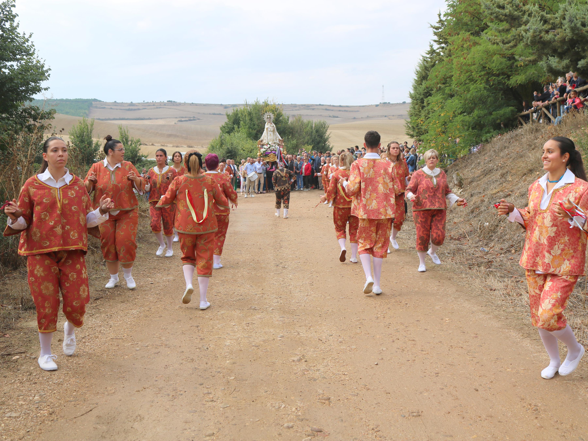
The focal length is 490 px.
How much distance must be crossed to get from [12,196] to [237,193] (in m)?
19.5

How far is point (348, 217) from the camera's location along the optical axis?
29.4ft

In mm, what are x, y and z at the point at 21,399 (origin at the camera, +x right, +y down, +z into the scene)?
(-2170, 1426, 3967)

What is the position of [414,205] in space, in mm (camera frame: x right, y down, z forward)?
(2004, -247, 8100)

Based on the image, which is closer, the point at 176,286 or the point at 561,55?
the point at 176,286

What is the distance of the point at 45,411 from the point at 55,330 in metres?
0.89

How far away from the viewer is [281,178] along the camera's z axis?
1518 centimetres

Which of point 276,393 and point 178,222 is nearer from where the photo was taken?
point 276,393

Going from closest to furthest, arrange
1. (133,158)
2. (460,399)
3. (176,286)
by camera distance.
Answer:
(460,399) < (176,286) < (133,158)

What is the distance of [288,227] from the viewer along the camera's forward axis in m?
13.6

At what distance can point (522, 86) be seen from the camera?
17208mm

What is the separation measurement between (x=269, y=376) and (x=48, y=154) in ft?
9.27

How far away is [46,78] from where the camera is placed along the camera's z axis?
1194 centimetres

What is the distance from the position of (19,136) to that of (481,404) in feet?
31.5

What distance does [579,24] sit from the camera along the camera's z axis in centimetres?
1081

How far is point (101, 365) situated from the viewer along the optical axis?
4.62 meters

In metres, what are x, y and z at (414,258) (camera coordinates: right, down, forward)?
(2.29, 0.71, 9.24)

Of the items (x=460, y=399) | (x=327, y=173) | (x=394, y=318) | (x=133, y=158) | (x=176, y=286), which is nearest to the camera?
(x=460, y=399)

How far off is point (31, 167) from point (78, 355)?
4950mm

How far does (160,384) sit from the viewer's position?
4.20 metres

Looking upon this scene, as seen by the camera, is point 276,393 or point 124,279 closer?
point 276,393

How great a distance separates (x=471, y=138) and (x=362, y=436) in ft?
51.0

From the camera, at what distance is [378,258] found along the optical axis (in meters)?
6.70
